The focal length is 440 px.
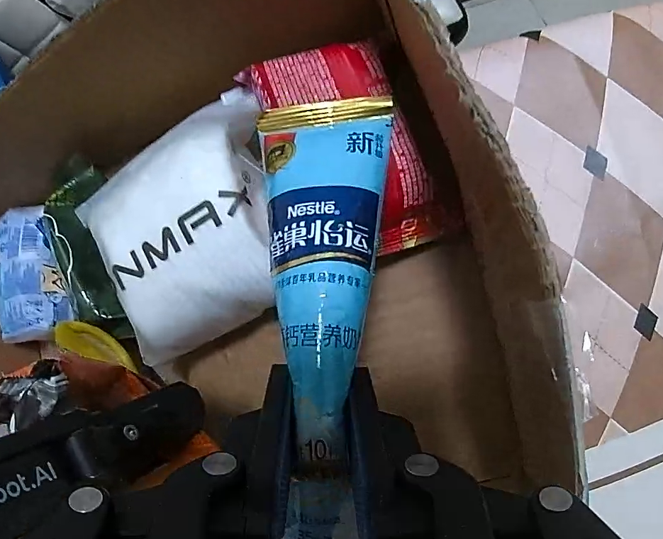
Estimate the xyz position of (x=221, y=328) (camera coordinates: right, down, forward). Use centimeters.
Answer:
(-5.0, 2.7, 19.5)

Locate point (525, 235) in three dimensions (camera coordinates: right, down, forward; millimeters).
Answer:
(43, -8, 90)

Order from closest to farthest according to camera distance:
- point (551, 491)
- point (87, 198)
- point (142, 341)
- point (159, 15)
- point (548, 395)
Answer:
point (551, 491) → point (548, 395) → point (159, 15) → point (142, 341) → point (87, 198)

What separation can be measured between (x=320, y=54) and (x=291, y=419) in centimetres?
14.8

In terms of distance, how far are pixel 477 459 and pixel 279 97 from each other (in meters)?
0.18

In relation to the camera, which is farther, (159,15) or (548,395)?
(159,15)

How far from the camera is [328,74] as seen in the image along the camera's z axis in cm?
17.0

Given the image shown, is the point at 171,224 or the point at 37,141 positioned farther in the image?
the point at 37,141

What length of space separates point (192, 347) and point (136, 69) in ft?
0.46

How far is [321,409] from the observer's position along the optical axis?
0.348 feet

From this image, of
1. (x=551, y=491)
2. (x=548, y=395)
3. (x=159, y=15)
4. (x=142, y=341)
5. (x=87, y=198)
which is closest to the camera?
(x=551, y=491)

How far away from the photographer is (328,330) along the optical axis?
0.11 meters

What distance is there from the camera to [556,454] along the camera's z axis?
0.330ft

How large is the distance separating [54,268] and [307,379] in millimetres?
230

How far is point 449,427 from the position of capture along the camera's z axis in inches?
7.42

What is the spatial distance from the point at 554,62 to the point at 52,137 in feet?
0.91

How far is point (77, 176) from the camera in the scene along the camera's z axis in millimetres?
210

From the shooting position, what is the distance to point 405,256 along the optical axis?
199 mm

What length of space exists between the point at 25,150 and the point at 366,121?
8.10 inches

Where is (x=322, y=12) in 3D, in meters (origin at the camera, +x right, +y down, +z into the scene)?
(-0.004, -0.121, 0.182)

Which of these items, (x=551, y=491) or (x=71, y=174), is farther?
(x=71, y=174)

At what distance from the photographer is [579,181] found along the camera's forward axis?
18.3cm

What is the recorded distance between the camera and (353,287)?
0.385ft
